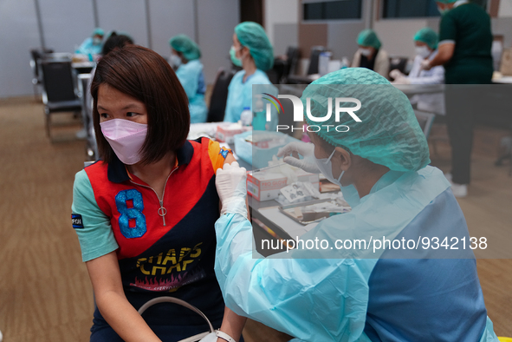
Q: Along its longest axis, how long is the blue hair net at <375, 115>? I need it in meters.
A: around 0.27 metres
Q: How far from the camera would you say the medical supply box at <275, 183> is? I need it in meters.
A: around 1.63 metres
